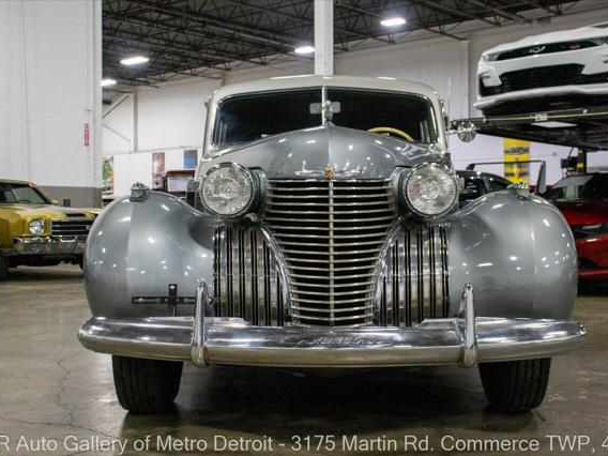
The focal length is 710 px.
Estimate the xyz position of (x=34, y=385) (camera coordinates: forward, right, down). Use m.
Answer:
(3.99, -1.49, 0.88)

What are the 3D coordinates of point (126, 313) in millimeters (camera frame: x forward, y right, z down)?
(2957, -730, 351)

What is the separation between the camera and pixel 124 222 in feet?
10.2

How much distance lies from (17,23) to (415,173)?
12.0 m

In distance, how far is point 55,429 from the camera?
10.5ft

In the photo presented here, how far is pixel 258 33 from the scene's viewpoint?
23083mm

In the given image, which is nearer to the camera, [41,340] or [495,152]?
[41,340]

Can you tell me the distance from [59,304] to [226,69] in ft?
74.0

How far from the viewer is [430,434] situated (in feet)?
10.1

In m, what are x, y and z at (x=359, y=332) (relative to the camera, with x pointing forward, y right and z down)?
(2.65, 0.20, 0.39)

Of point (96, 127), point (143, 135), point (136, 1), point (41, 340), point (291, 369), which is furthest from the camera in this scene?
point (143, 135)

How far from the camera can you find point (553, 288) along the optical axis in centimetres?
291

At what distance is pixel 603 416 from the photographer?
3.35 m

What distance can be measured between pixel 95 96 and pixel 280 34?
34.1 feet

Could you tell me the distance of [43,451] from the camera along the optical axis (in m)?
2.91

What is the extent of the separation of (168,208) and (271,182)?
0.50m

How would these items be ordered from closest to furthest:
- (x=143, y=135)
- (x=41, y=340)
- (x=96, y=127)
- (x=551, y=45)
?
1. (x=41, y=340)
2. (x=551, y=45)
3. (x=96, y=127)
4. (x=143, y=135)

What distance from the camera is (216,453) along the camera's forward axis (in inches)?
113

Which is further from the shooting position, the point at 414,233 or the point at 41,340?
the point at 41,340

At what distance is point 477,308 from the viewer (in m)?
2.92

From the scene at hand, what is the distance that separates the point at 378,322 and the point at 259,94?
6.08 feet

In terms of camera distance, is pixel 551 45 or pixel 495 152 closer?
pixel 551 45

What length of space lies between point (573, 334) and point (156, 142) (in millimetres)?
29815
